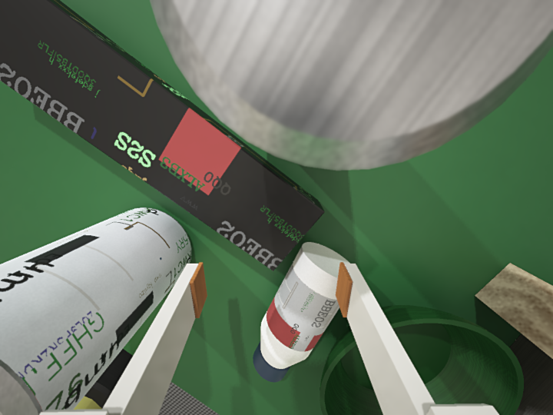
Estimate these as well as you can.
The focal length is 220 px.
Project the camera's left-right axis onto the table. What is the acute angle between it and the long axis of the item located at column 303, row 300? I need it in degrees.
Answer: 66
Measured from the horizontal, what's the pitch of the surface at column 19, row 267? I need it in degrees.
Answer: 90
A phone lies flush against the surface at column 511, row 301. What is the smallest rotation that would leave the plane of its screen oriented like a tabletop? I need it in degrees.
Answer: 90
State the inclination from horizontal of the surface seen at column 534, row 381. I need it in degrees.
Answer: 90
